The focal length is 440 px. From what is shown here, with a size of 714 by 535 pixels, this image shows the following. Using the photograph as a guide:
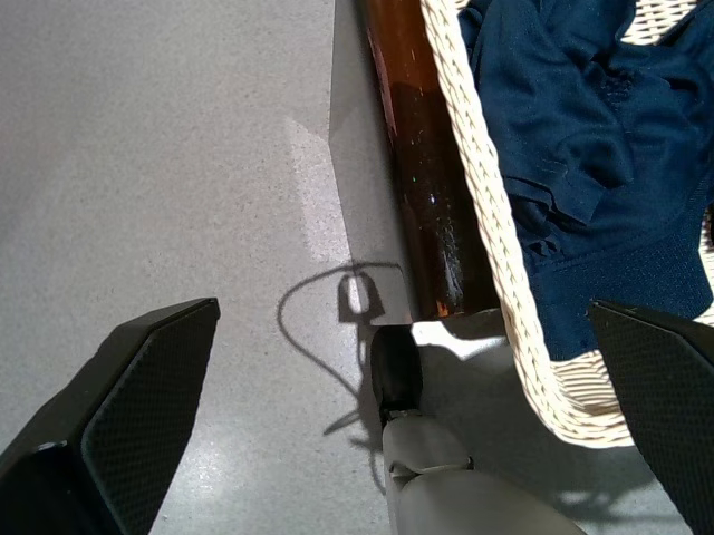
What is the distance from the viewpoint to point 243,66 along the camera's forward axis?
0.65 meters

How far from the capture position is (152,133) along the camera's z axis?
0.66m

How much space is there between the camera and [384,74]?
0.30m

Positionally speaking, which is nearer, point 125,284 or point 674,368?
point 674,368

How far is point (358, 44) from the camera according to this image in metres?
0.32

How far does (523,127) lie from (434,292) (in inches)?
4.33

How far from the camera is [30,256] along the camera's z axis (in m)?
0.66

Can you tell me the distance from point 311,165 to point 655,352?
586 millimetres

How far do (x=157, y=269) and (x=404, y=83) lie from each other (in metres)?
0.49

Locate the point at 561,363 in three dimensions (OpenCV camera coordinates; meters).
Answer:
(0.127, 0.057, 0.265)

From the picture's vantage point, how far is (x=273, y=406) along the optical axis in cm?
62.2

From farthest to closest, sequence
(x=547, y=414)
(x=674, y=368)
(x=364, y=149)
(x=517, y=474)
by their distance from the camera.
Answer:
(x=517, y=474)
(x=364, y=149)
(x=547, y=414)
(x=674, y=368)

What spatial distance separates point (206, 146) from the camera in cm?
64.5

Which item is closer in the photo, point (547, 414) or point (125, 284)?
point (547, 414)

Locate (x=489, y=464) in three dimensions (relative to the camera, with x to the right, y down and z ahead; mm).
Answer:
(180, 258, 575)

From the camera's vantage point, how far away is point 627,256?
0.808ft

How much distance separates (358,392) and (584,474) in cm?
31.3
